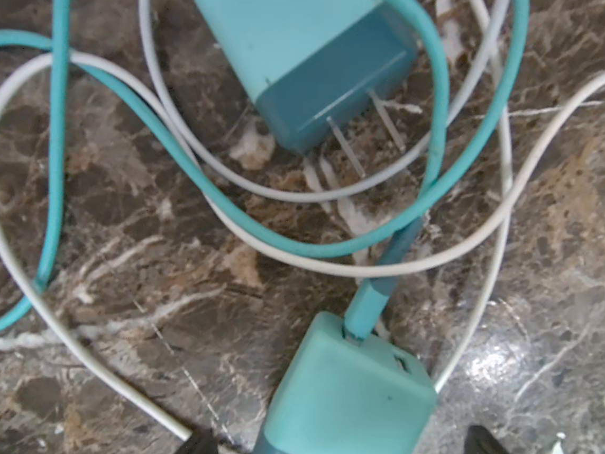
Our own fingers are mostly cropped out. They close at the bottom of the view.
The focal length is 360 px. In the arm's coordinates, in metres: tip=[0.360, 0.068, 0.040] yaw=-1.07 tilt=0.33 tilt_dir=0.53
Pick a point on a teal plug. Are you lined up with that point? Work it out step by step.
Teal plug: at (353, 404)
Going straight down, the gripper lands at: (341, 441)
Offset right in the image ≈ 0.003 m
Offset up in the image ≈ 0.010 m
Image right, in the arm's axes = (cos(yaw), sin(yaw)) = (cos(-1.07), sin(-1.07)) = (0.480, -0.877)
Image up, in the arm's axes = (-sin(yaw), cos(yaw)) = (0.877, 0.480)
Move = offset right · image right + offset up · image up = 0.003 · (0.480, -0.877) + 0.010 · (0.877, 0.480) = (0.010, 0.002) m
Goal = tip + move = (0.360, 0.068) + (0.010, 0.002) = (0.370, 0.070) m
Distance to move = √(0.010² + 0.002²) = 0.010 m
Lined up (within 0.02 m)? 0.010 < 0.02, so yes
